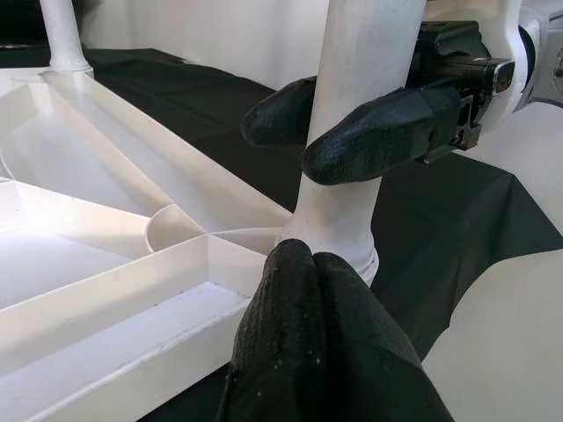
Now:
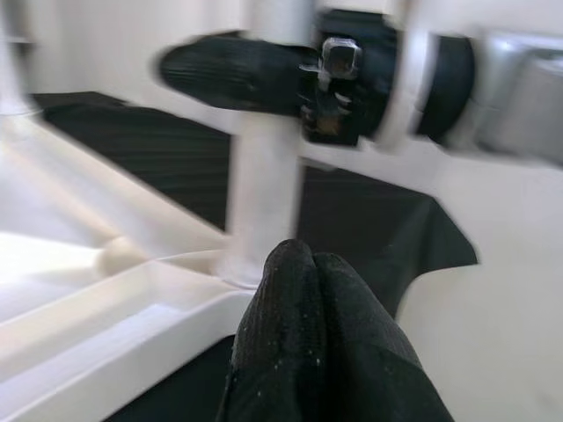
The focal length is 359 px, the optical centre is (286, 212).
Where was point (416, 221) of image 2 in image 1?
[493, 202]
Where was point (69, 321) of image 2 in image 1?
[119, 293]
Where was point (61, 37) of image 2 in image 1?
out of view
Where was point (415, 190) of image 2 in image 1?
[493, 165]
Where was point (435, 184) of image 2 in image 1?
[518, 159]
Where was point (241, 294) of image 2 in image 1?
hidden
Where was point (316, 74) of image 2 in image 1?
moved
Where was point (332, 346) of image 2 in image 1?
on the gripper
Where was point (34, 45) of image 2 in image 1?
[98, 0]
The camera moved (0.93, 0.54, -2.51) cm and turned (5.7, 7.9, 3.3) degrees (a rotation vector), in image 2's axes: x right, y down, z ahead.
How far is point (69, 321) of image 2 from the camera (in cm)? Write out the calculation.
Same point in image 1: (119, 293)
Lens distortion: small
With the camera's turn undone = (119, 293) rotated by (-5.7, -7.9, -3.3) degrees = (54, 352)
Parallax in y = 352 - 321 = 31 px
Pixels from centre = 352 - 212 = 140 px
Depth = (focal length * move down - pixels from centre * move ahead) / parallax = (359 * 0.54 - 140 * (-2.51)) / 31 = (193.86 - (-351.4)) / 31 = 545.26 / 31 = 17.6 cm
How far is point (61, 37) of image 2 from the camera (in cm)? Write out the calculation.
Same point in image 1: out of view, so can't triangulate
Estimated depth ≈ 85.3 cm
